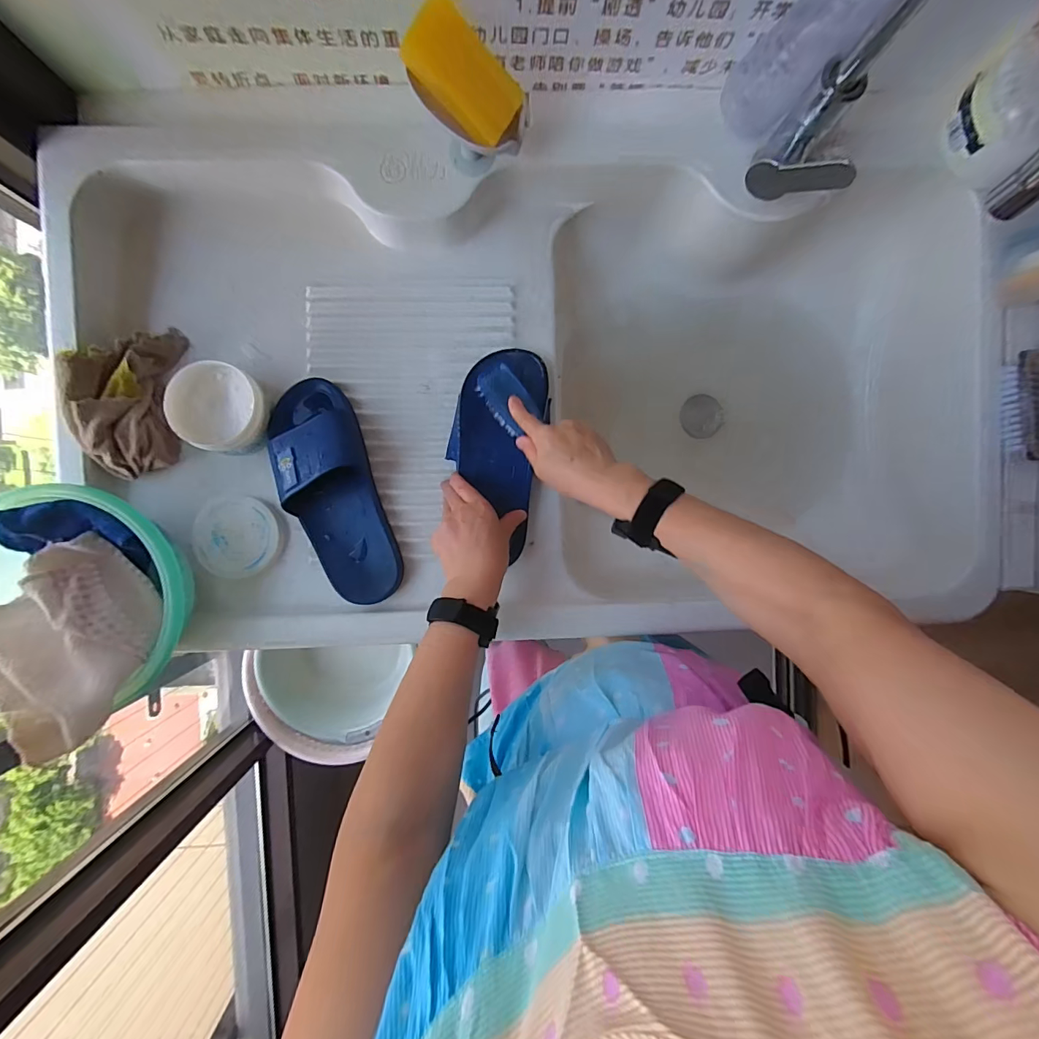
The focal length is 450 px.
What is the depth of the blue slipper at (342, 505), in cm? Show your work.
Opposite edges: (297, 382), (370, 605)
Real size across the view ≈ 26.8 cm
Size in pixels = √((370 − 297)² + (605 − 382)²) = 235 px
Distance = focal length × real size ÷ size in pixels = 450 × 26.8 ÷ 235 = 51.3 cm
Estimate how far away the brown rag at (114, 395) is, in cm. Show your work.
Opposite edges: (134, 334), (134, 479)
Real size across the view ≈ 16.6 cm
Size in pixels = 479 − 334 = 145 px
Distance = focal length × real size ÷ size in pixels = 450 × 16.6 ÷ 145 = 51.5 cm
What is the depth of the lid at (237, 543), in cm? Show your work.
Opposite edges: (191, 538), (283, 538)
Real size across the view ≈ 10.7 cm
Size in pixels = 283 − 191 = 92 px
Distance = focal length × real size ÷ size in pixels = 450 × 10.7 ÷ 92 = 52.3 cm
